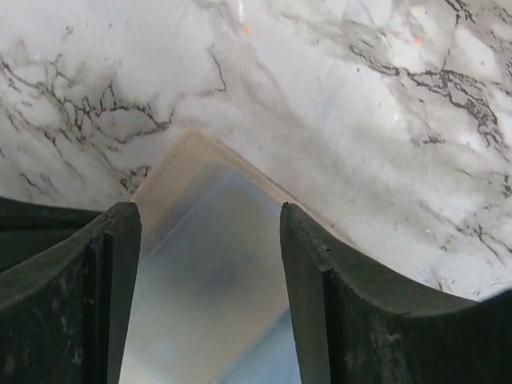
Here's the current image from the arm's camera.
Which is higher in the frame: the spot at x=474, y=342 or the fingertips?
The fingertips.
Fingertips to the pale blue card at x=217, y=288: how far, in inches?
1.9 inches.
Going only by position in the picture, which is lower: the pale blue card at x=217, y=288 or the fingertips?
The pale blue card at x=217, y=288.
